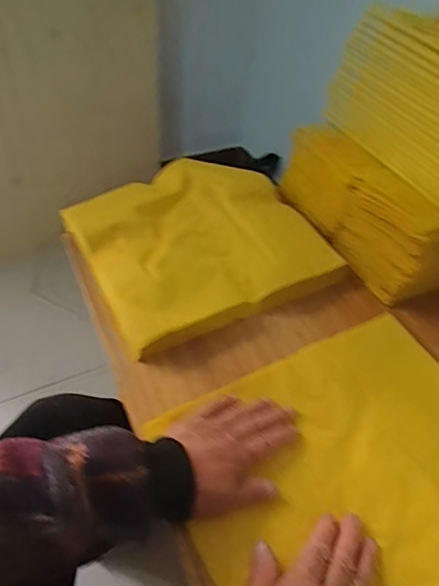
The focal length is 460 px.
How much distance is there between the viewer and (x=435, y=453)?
45.6 cm

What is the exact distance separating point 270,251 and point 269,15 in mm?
917

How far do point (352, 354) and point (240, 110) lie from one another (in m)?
1.056

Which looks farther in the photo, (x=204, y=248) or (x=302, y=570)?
(x=204, y=248)

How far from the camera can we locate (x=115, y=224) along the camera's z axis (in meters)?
0.585

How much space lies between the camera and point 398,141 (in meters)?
0.538

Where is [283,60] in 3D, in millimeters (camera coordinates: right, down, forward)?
(183, -663, 1320)

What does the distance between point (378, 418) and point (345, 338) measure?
94 mm

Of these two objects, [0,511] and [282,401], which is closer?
[0,511]

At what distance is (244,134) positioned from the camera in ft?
4.701

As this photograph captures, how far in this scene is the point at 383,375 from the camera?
0.502m

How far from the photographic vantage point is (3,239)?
3.758 ft

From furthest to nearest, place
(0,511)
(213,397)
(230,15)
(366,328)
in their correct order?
(230,15) → (366,328) → (213,397) → (0,511)

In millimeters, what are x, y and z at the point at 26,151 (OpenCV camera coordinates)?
(-414, -304, 980)

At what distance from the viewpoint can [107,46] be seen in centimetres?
90.2

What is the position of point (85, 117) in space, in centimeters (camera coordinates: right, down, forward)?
(-28.5, -37.2, 97.5)

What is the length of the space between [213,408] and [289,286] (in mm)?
189

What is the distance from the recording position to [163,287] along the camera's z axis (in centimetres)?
52.9

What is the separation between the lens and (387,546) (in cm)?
39.9

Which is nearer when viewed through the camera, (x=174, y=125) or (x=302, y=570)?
(x=302, y=570)

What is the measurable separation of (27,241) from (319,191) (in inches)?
32.97

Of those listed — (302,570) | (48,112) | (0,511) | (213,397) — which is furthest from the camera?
(48,112)

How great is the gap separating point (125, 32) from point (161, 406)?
84.2 cm
